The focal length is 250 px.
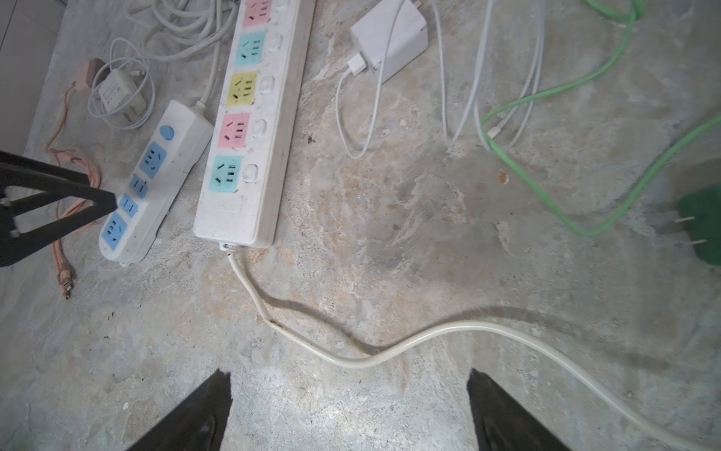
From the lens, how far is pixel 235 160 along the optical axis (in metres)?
0.248

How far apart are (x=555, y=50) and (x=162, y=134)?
1.269 ft

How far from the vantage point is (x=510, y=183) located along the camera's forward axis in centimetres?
19.2

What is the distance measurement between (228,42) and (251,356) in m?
0.358

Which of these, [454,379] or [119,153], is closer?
[454,379]

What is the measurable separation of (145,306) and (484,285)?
0.365 m

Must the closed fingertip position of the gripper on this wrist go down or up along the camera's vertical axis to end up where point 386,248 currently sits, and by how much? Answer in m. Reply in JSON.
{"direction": "up", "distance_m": 0.046}

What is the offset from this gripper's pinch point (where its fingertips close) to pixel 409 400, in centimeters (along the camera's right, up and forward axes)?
(4.9, -6.2, 10.0)

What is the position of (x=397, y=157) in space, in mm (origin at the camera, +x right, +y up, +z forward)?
(44, 71, 225)

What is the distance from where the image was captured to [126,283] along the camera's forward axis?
32.2 cm

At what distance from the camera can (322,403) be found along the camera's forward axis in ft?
0.710

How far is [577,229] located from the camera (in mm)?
169

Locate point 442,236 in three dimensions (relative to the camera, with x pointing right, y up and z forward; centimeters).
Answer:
(7.7, 0.5, 20.3)

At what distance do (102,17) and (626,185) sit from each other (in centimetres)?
74.3

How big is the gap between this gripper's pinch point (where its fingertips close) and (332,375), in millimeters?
135

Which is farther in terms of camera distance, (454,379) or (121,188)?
(121,188)

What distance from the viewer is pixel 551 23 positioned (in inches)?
7.81

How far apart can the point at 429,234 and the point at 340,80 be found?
16.2 cm

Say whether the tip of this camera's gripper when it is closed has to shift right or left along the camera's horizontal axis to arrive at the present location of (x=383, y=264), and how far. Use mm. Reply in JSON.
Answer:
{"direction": "right", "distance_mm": 32}

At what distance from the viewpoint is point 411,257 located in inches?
8.22

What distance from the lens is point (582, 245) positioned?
0.172 meters

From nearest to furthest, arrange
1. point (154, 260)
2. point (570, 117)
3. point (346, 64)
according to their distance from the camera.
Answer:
point (570, 117) → point (346, 64) → point (154, 260)

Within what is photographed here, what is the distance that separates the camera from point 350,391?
0.688ft

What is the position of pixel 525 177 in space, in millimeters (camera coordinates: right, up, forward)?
(115, 40, 163)

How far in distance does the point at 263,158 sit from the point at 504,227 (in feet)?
0.691

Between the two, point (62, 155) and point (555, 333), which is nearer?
point (555, 333)

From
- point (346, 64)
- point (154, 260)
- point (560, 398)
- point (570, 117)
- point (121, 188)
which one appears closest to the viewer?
point (560, 398)
